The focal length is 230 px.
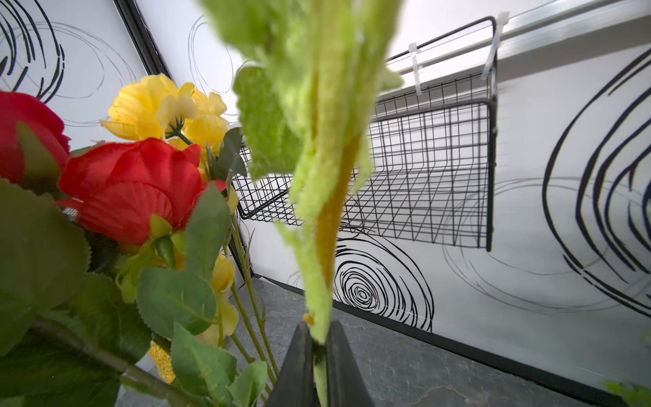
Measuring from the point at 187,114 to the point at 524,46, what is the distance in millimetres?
291

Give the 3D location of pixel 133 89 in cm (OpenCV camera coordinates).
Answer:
(-12.4, -7.0, 15.2)

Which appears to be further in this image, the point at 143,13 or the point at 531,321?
the point at 143,13

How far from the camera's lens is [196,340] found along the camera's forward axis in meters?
0.124

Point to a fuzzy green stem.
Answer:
(317, 282)

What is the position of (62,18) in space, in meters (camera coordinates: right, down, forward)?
(-0.527, -0.353, 0.467)

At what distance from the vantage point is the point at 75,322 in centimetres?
10.8

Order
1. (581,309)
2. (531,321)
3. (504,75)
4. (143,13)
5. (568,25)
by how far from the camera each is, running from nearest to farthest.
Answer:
(568,25) → (504,75) → (581,309) → (531,321) → (143,13)

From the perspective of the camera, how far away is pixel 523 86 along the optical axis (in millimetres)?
238

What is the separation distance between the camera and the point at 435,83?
9.96 inches

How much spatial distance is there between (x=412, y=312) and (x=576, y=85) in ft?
1.295

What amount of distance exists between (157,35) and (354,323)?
2.549ft

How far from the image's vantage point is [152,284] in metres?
0.116

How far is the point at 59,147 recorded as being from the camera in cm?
14.1

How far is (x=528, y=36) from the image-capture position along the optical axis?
198mm

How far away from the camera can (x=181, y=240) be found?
0.133 m

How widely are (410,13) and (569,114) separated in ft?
0.627

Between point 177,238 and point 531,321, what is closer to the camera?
point 177,238
